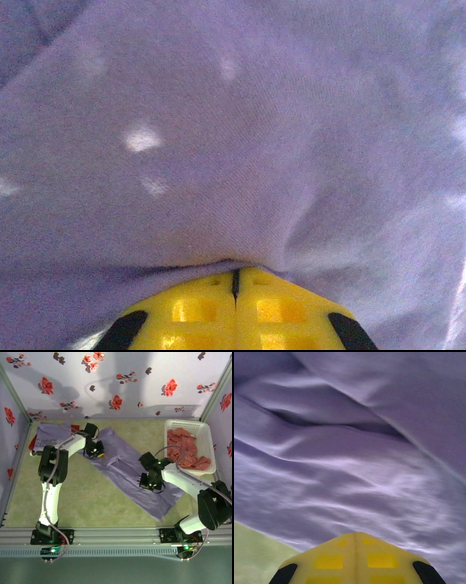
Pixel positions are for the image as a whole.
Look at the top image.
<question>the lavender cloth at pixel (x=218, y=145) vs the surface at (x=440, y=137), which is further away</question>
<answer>The surface at (x=440, y=137).</answer>
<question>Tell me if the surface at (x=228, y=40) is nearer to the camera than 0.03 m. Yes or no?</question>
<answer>No.</answer>
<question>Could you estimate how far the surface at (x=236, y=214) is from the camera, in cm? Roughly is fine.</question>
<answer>8 cm.</answer>
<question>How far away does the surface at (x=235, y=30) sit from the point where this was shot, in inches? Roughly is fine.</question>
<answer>3 in.</answer>
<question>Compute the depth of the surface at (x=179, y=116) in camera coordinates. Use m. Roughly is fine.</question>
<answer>0.07 m.</answer>
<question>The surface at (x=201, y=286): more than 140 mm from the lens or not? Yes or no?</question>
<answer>No.</answer>
